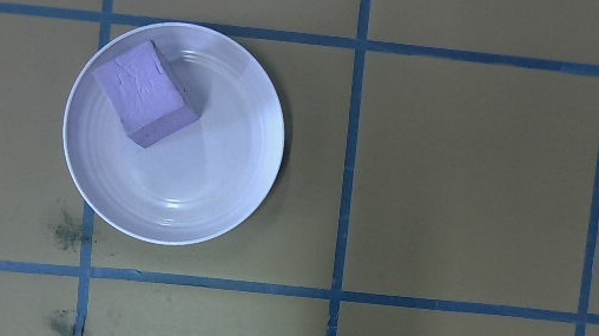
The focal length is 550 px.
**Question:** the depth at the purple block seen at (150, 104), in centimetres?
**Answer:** Estimated at 45.2 cm.

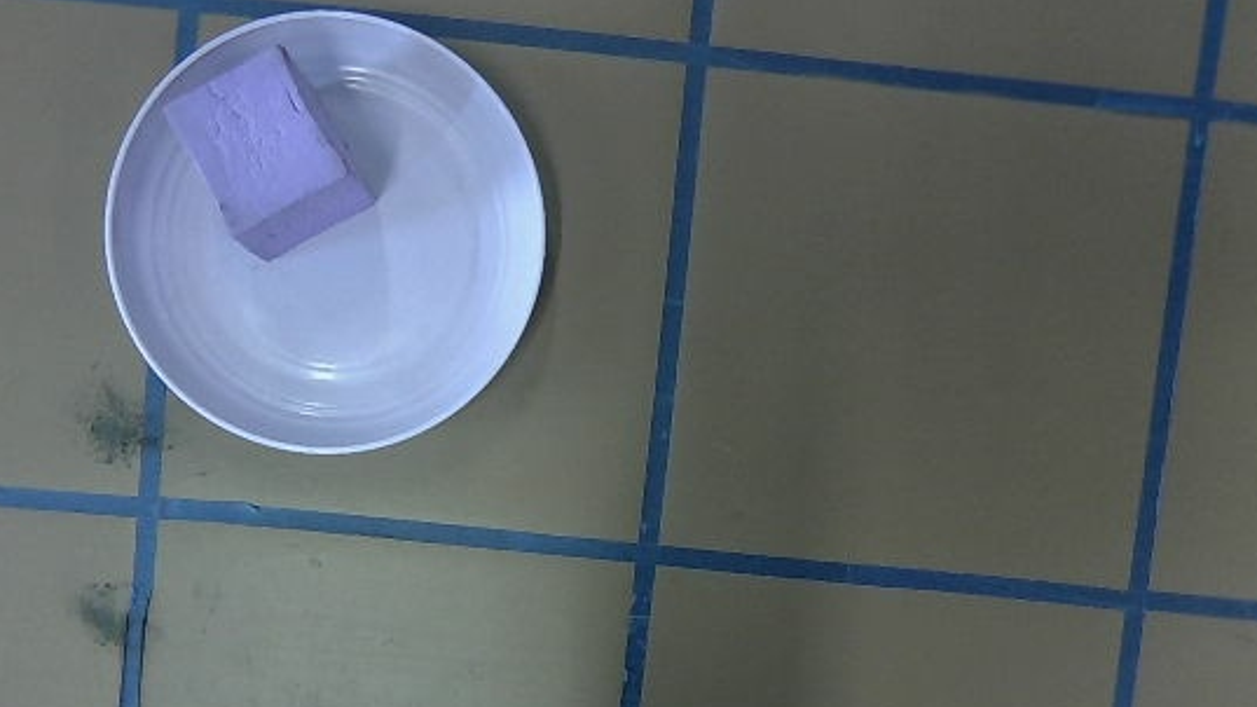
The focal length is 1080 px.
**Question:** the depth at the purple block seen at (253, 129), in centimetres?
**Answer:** Estimated at 45.1 cm.

